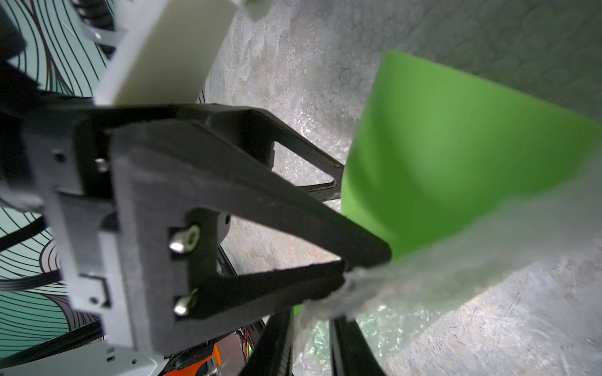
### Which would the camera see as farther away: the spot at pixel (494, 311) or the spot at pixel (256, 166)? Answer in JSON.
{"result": "spot at pixel (494, 311)"}

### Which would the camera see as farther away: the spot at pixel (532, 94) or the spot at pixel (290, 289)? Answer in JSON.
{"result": "spot at pixel (532, 94)"}

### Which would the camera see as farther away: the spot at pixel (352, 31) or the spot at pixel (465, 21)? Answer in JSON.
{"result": "spot at pixel (352, 31)"}

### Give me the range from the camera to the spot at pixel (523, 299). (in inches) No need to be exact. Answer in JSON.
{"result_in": 5}

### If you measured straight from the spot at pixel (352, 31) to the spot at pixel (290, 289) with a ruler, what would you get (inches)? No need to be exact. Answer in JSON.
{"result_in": 7}

